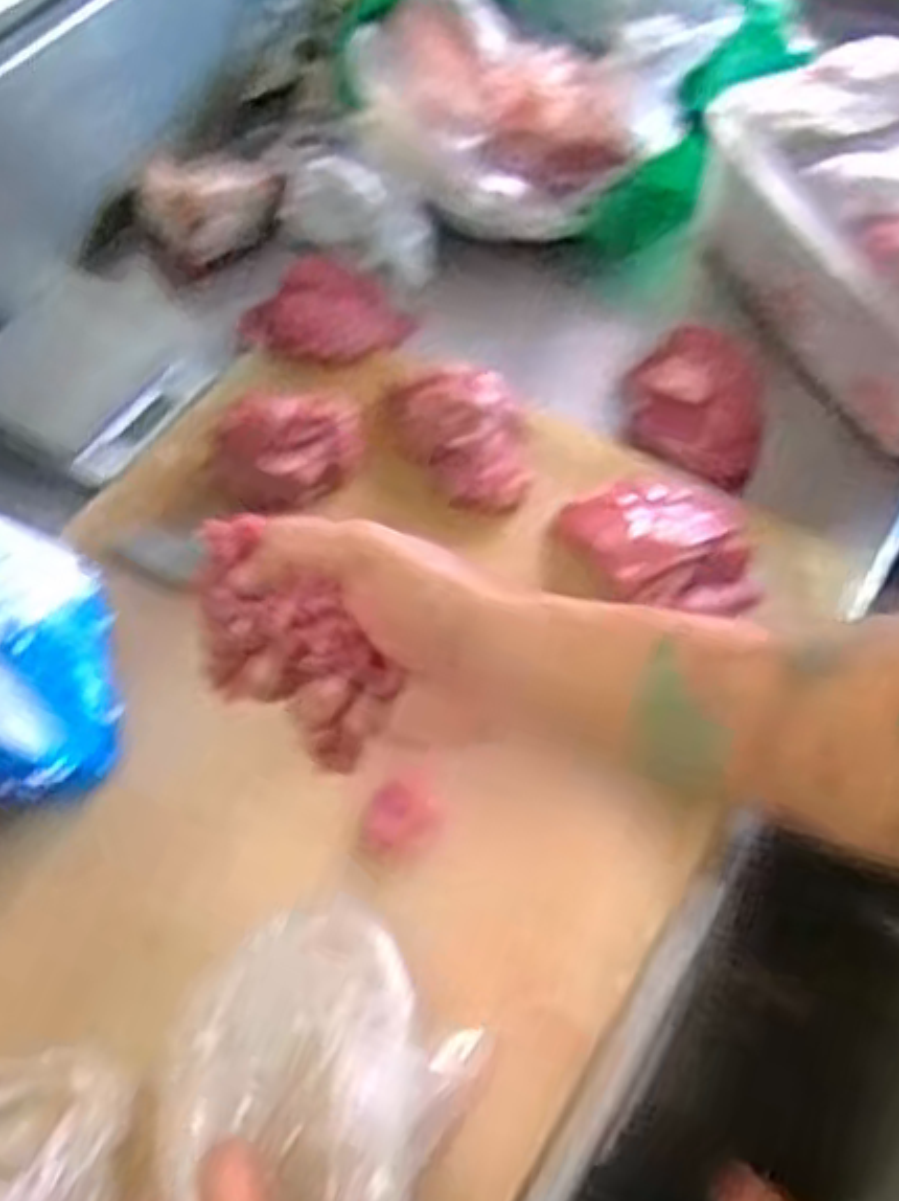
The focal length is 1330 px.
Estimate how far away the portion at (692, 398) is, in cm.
72.7
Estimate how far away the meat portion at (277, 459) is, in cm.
70.0
